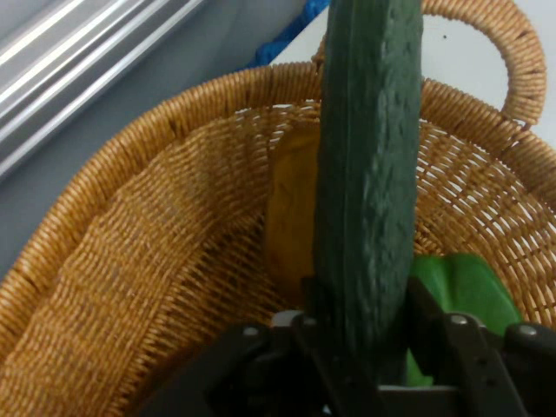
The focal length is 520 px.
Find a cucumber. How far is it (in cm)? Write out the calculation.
Location: (371, 82)
Edges: (317, 187), (415, 192)
Apparent size = √((415 − 317)² + (192 − 187)²) = 98 px
Physical size ≈ 3.0 cm
Distance from the camera = focal length × physical size ÷ apparent size = 520 × 3.0 ÷ 98 = 15.9 cm
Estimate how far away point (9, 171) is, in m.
0.431
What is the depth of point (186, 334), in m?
0.273
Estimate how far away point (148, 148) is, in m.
0.249
